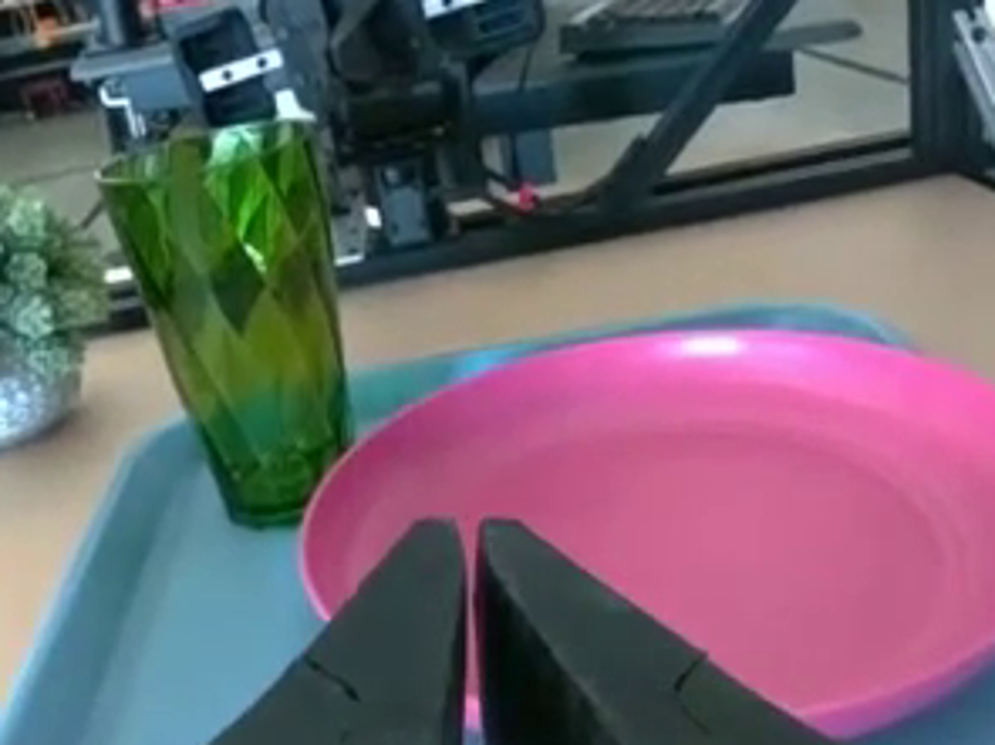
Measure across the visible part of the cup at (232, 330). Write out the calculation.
True size ≈ 7.6 cm
Endpoints: (162, 352), (336, 298)
Size in the image = √((336 - 162)² + (352 - 298)²) = 182 px
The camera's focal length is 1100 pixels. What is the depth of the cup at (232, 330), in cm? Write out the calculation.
Depth = focal length × true size / size in the image = 1100 × 7.6 / 182 = 45.9 cm
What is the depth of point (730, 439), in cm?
42.7
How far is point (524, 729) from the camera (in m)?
0.081
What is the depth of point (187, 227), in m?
0.429
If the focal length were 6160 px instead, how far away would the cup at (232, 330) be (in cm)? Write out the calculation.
Depth = focal length × true size / size in the image = 6160 × 7.6 / 182 = 257.2 cm
